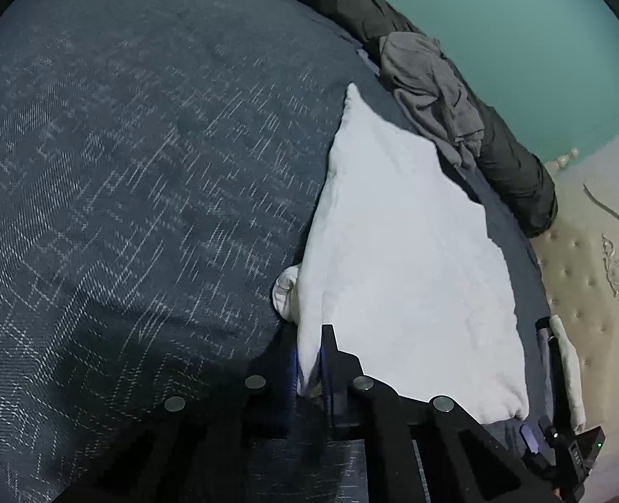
[request] how far away is point x=336, y=84 from the camera in this shot
Answer in centimetres. Format: JSON
[reply] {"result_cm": 29.7}
[request] Is point x=466, y=177 in excess of 100 centimeters from the lens? Format: JSON
[reply] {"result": false}
[request] Work out how far point x=466, y=177 is from point x=228, y=236. Answer in centimetres. Format: JSON
[reply] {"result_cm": 69.4}
[request] distance camera point x=147, y=365
Answer in centimetres. Format: JSON
[reply] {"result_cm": 8.2}
[request] Taking 20 centimeters as the threshold, is point x=92, y=220 beyond it from the camera? Format: JSON
[reply] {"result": false}
